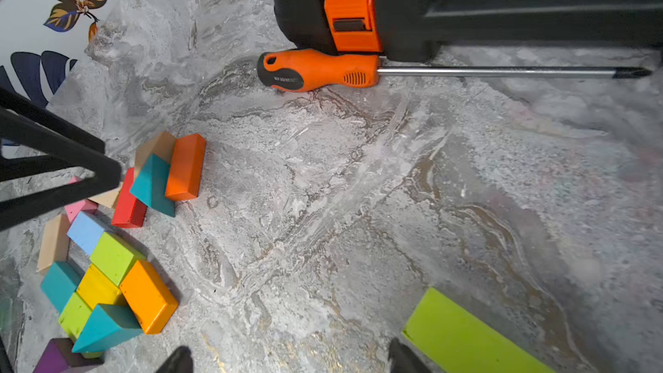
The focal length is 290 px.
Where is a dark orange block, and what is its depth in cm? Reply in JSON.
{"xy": [188, 152], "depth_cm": 28.7}
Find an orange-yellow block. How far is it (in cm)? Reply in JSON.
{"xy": [153, 304], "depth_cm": 23.8}
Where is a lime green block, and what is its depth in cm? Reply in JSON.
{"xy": [496, 370], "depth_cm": 13.6}
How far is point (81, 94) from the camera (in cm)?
46.5
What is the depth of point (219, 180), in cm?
27.6
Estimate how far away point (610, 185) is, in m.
0.154
